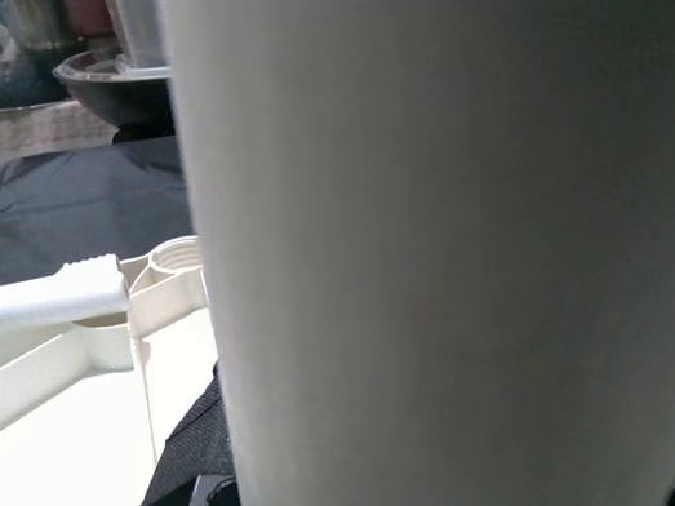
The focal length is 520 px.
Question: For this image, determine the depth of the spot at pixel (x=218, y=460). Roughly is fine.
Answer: 7 centimeters

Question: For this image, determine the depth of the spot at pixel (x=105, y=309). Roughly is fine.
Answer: 31 centimeters

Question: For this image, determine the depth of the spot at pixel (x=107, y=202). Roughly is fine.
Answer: 52 centimeters

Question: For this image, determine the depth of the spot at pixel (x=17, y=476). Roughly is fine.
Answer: 24 centimeters

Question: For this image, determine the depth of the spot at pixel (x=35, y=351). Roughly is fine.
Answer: 28 centimeters

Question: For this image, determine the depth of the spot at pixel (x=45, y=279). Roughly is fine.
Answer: 30 centimeters

